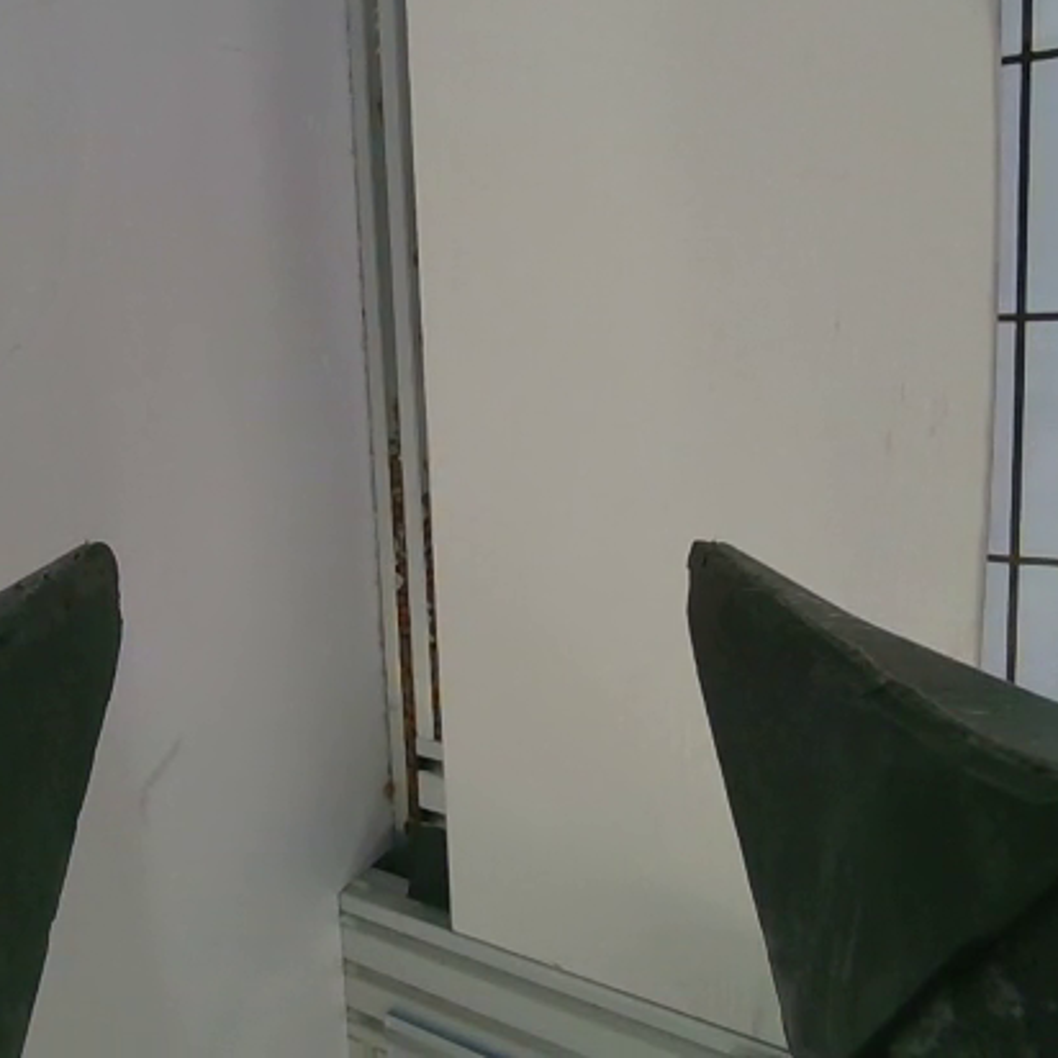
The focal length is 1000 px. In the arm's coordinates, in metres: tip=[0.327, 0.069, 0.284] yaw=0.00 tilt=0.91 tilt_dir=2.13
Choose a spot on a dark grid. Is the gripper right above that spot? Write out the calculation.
Dark grid: pixel (1028, 55)
Going straight down, the gripper lands at: (814, 404)
Error right in the image: about 0.062 m
Error up in the image: about 0.116 m
Image right, in the arm's axes = (cos(yaw), sin(yaw)) = (cos(0.00), sin(0.00)) = (1.000, 0.000)
Image up, in the arm's axes = (-sin(yaw), cos(yaw)) = (0.000, 1.000)
Move = error right * image right + error up * image up = 0.062 * (1.000, 0.000) + 0.116 * (0.000, 1.000) = (0.062, 0.116) m
Goal = tip + move = (0.327, 0.069) + (0.062, 0.116) = (0.389, 0.185) m
Distance to move = sqrt(0.062^2 + 0.116^2) = 0.132 m
Lined up (within 0.02 m)? 0.132 >= 0.02, so no
